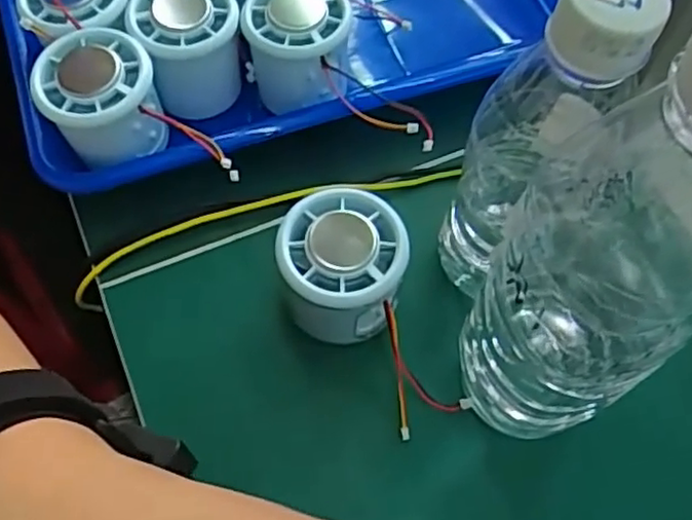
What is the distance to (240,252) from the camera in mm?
364

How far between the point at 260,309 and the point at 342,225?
0.275ft

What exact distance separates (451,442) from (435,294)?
0.077 meters

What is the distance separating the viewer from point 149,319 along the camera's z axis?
1.174 ft

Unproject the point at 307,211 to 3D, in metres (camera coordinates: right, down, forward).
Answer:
(-0.017, -0.022, 0.309)

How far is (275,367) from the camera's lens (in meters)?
0.359

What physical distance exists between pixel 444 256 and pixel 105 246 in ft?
0.574

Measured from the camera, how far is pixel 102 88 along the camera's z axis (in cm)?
32.8

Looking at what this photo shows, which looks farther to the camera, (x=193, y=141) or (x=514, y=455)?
(x=193, y=141)

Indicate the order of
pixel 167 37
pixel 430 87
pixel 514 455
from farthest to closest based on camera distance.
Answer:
pixel 430 87, pixel 167 37, pixel 514 455

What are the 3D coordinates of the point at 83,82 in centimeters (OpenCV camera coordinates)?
(-12.5, -8.5, 33.2)

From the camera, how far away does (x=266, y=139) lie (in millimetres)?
365

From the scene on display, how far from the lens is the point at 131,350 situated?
0.354 meters

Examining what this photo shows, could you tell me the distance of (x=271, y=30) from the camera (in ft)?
1.147

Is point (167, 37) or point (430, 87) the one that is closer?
point (167, 37)

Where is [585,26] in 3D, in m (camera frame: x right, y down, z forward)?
(0.069, -0.067, 0.201)

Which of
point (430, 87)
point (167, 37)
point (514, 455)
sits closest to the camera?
point (514, 455)

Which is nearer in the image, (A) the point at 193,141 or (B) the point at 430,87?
(A) the point at 193,141

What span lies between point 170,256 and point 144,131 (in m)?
0.065

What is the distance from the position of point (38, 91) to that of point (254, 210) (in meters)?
0.117

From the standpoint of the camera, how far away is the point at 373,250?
29.6 centimetres

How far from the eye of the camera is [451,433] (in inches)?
12.54

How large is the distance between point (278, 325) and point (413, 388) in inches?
3.21
